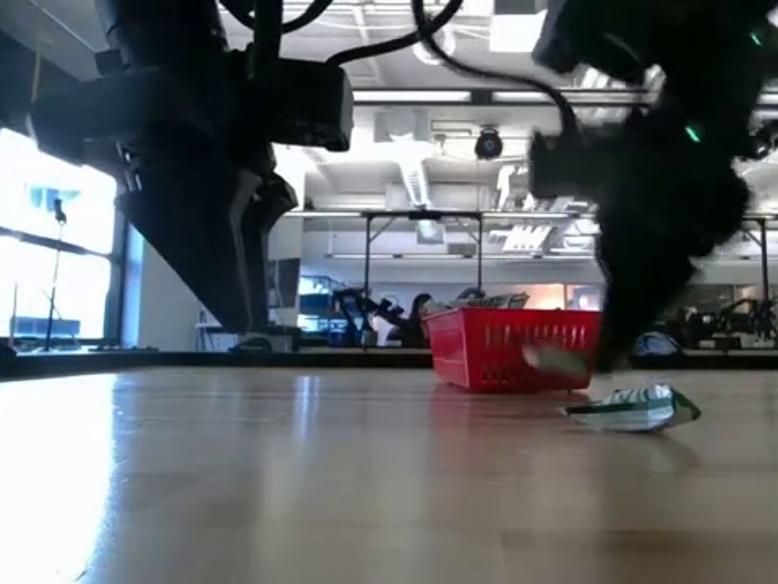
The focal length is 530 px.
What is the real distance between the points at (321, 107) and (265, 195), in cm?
12.5
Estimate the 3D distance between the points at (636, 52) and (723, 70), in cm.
4.6
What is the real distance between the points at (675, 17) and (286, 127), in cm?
20.9
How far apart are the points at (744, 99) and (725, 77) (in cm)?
1.6
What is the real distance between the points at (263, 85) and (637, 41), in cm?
19.1
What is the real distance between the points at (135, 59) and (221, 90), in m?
0.067
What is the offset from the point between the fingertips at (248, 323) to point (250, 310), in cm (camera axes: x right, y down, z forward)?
-0.5, -0.6, 1.6
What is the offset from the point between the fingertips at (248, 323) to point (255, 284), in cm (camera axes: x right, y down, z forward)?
-0.3, -2.0, 1.8
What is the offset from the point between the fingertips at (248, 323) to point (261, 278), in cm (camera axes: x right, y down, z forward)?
0.0, -2.4, 1.8
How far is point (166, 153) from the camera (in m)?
0.223
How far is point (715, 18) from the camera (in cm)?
28.3
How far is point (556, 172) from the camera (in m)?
0.298
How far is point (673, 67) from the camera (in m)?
0.294
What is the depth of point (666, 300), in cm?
27.8
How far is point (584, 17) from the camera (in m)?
0.271
